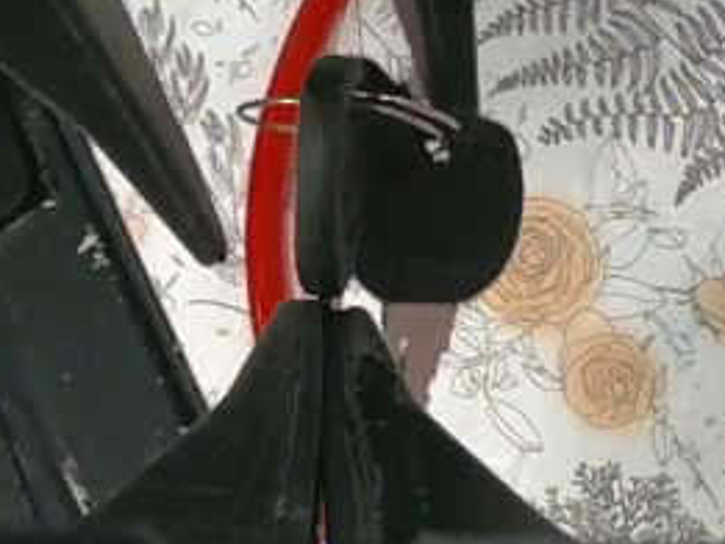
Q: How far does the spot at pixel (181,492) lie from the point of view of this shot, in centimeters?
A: 8.8 centimeters.
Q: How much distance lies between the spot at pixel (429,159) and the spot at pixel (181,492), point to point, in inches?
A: 3.2 inches.
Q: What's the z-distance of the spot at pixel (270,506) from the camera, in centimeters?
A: 8.6 centimeters.
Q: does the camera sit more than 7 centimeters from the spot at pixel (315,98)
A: Yep.
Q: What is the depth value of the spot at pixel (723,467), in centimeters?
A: 33.6 centimeters.
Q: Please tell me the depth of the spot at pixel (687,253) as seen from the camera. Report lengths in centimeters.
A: 34.8 centimeters.
